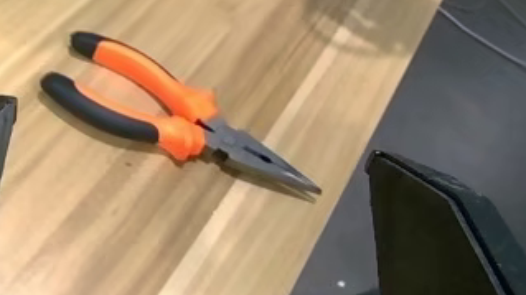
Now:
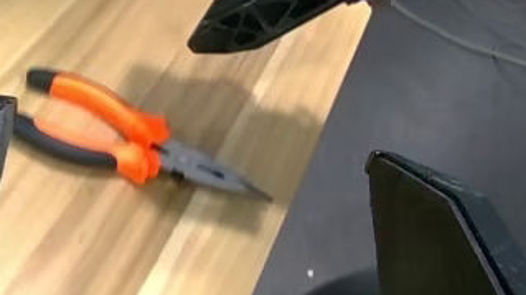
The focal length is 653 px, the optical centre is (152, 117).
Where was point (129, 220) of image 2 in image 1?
[167, 197]
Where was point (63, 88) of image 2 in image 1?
[107, 54]
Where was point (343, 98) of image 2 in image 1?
[390, 108]
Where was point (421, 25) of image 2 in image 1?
[476, 40]
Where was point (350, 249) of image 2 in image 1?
hidden
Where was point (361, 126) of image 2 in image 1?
[406, 138]
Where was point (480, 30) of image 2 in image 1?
out of view
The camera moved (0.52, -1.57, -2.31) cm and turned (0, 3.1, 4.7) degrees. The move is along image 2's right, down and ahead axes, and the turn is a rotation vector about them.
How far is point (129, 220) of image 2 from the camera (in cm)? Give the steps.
In image 1: (167, 197)
Lens distortion: small
Without the rotation = (167, 197) rotated by (0, -3.1, -4.7) degrees = (138, 197)
Shift in y = 197 - 220 = -23 px
Pixels from centre = 197 - 117 = 80 px
Depth = (focal length × move down - pixels from centre × move ahead) / shift = (653 × (-1.57) - 80 × (-2.31)) / (-23) = (-1025.21 - (-184.8)) / (-23) = -840.41 / (-23) = 36.5 cm
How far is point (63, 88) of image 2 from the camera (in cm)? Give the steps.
In image 1: (107, 54)
Lens distortion: small
Without the rotation = (107, 54) rotated by (0, -3.1, -4.7) degrees = (66, 59)
Shift in y = 59 - 88 = -29 px
Pixels from centre = 59 - 117 = -58 px
Depth = (focal length × move down - pixels from centre × move ahead) / shift = (653 × (-1.57) - (-58) × (-2.31)) / (-29) = (-1025.21 - 133.98) / (-29) = -1159.19 / (-29) = 40.0 cm
